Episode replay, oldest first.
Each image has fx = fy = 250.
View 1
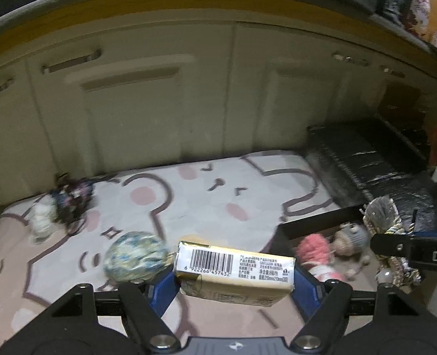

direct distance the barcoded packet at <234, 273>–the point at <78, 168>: 17.3 in
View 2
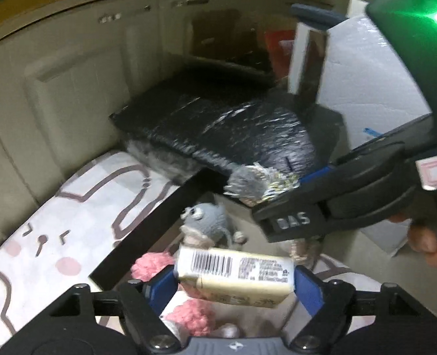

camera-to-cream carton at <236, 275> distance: 5.1 in
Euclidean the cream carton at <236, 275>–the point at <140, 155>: 13.2 in
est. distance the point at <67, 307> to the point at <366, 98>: 17.9 in
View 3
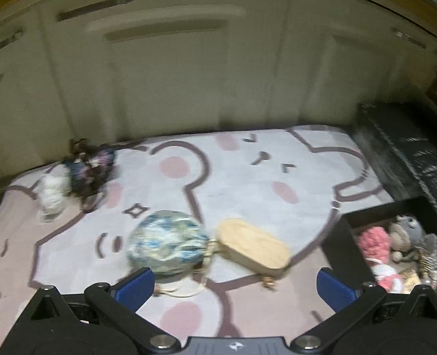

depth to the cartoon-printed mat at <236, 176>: 14.9 in
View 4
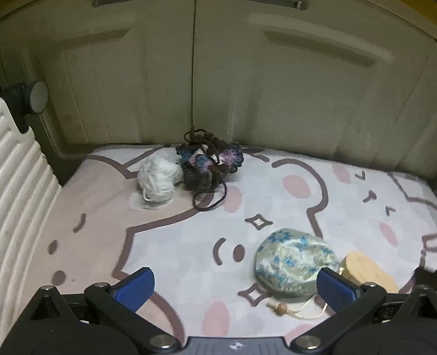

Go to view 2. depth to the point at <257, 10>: 24.7 in
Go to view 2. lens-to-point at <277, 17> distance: 25.2 in
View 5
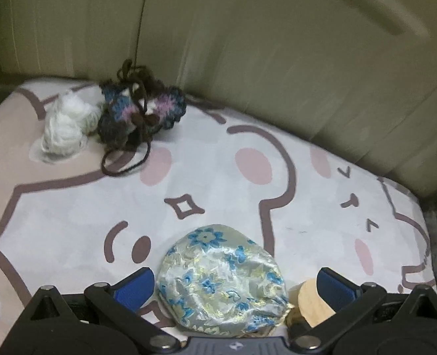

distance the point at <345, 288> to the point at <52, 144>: 9.9 in
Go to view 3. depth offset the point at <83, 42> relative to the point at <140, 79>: -2.9 in
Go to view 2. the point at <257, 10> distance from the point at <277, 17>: 2.6 in
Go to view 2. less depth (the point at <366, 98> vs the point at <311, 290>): the point at <311, 290>
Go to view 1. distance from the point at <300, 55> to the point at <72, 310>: 19.8 in
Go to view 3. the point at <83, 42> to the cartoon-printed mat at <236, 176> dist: 12.2 in
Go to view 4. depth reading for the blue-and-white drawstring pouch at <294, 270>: 9.5 in
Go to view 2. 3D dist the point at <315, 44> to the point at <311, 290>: 19.3 in
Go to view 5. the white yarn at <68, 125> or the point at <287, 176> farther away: the point at <287, 176>
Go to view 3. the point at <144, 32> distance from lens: 11.4 in
